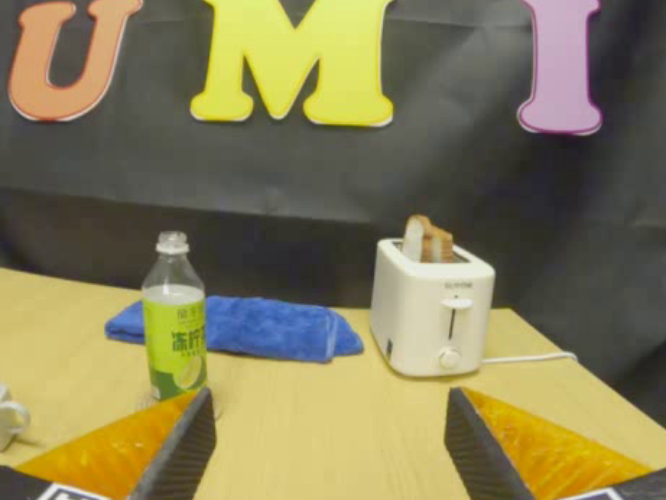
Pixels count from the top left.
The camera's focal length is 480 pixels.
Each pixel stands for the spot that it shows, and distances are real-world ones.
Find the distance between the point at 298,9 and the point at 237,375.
roughly 68.8 centimeters
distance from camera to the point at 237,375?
Approximately 56.0 centimeters.
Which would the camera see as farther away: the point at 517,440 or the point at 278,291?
The point at 278,291, I'd say.
